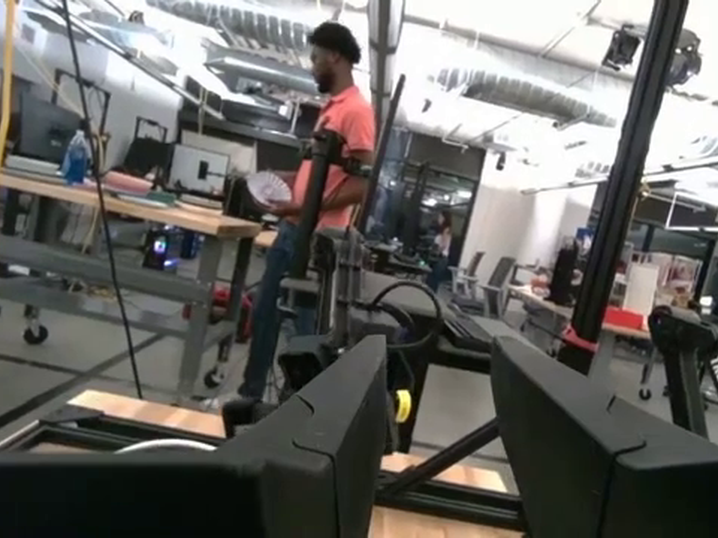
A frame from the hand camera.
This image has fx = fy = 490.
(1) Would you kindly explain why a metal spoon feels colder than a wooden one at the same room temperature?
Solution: Metal conducts heat away from your hand faster than wood does.
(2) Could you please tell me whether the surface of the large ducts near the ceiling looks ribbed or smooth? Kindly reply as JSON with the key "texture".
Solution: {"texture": "ribbed"}
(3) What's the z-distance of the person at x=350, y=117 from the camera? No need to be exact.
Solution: 186 cm, roughly.
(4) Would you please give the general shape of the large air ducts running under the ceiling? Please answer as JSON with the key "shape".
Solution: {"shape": "cylindrical"}
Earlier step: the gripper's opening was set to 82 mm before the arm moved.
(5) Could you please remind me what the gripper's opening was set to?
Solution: 82 mm
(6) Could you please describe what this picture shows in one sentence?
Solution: Two dark gripper fingers are in the foreground of a workshop-like office with desks, monitors and exposed ceiling ducts, where a man in a coral shirt stands holding something.
